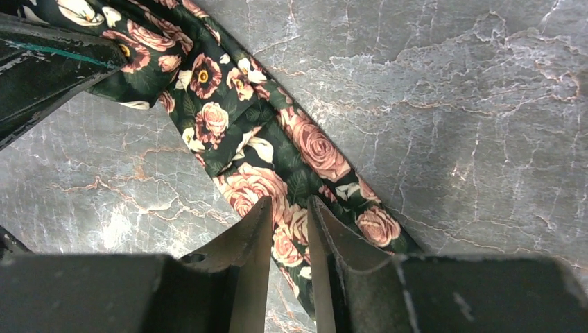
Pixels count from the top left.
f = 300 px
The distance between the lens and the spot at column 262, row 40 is 15.6 cm.
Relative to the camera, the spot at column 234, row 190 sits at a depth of 16.8 cm.
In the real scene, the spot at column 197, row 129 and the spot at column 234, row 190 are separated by 4.1 cm, point to point.
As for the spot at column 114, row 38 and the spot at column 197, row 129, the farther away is the spot at column 197, row 129.
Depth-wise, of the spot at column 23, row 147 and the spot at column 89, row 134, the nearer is the spot at column 89, row 134.
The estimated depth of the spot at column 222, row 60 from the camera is 16.0 cm.
